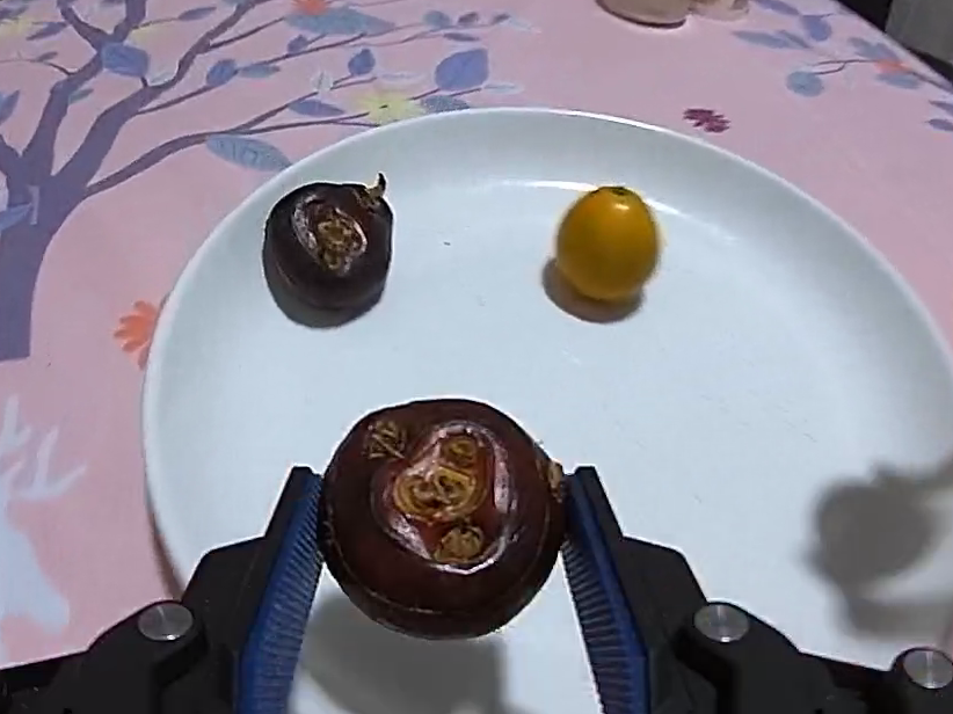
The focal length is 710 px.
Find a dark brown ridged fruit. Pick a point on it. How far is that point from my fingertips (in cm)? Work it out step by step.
Where the fingertips would meet: at (439, 498), depth: about 13.1 cm
Dark brown ridged fruit: at (441, 503), depth: about 10.7 cm
Ahead = object depth - fingertip depth = 10.7 - 13.1 = -2.4 cm
Right of the fingertips: about 0.0 cm
Down from the fingertips: about -0.5 cm
Total distance = sqrt(ahead^2 + right^2 + down^2) = sqrt((-2.4)^2 + 0.0^2 + (-0.5)^2) = 2.5 cm
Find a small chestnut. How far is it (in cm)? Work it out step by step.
Position in the image: (325, 232)
Edge pixels: (328, 183), (328, 315)
Apparent span = 315 - 183 = 132 px
Physical span: about 4.4 cm
Depth = focal length * physical span / apparent span = 710 * 4.4 / 132 = 23.7 cm
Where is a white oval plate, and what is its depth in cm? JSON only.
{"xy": [776, 420], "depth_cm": 21.8}
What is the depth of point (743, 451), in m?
0.210
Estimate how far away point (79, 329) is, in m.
0.234
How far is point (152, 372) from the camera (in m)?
0.181
